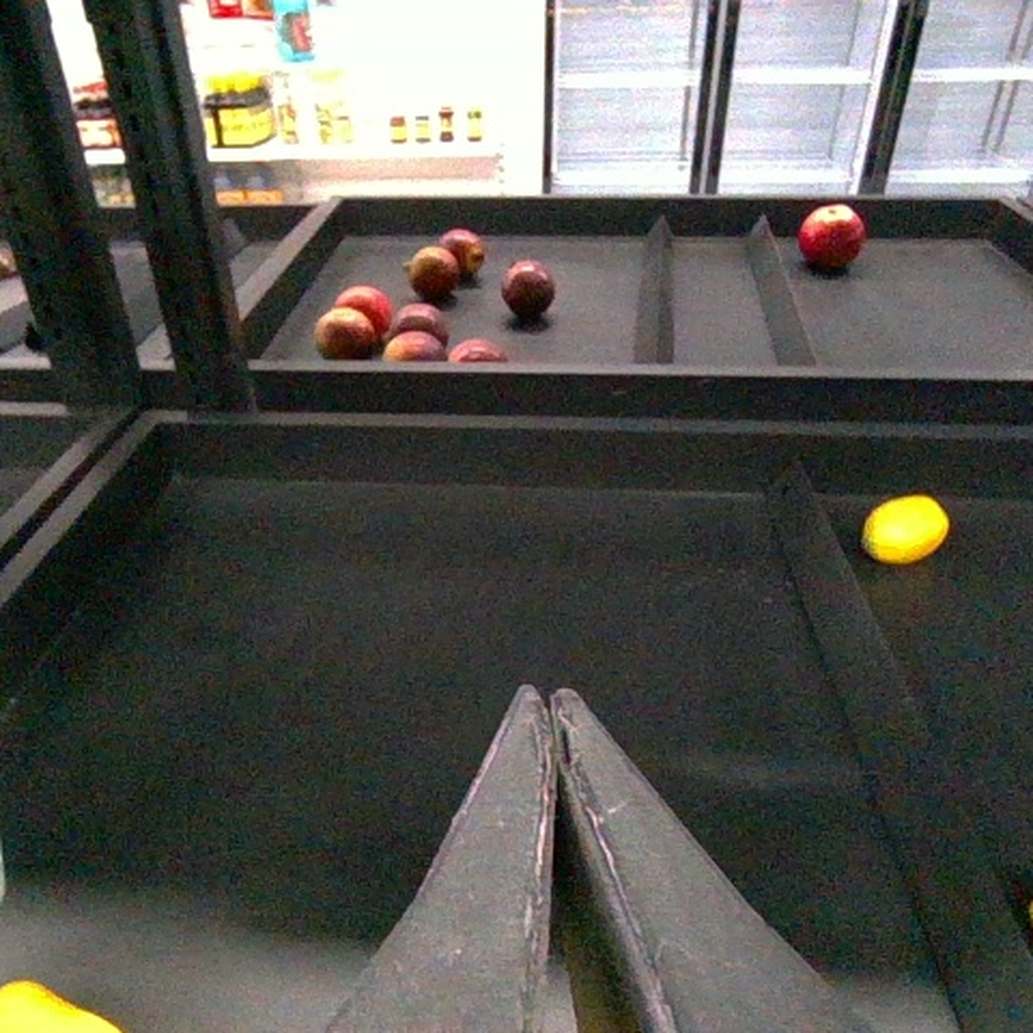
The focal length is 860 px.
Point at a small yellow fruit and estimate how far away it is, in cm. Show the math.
Position in the image: (909, 526)
Edge pixels: (864, 529), (947, 529)
Span in pixels = 947 − 864 = 83 px
True span ≈ 7.4 cm
Distance from the camera = focal length × true span ÷ span in pixels = 860 × 7.4 ÷ 83 = 76.7 cm
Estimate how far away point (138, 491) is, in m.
0.875
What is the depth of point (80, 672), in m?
0.691
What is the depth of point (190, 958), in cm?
50.2
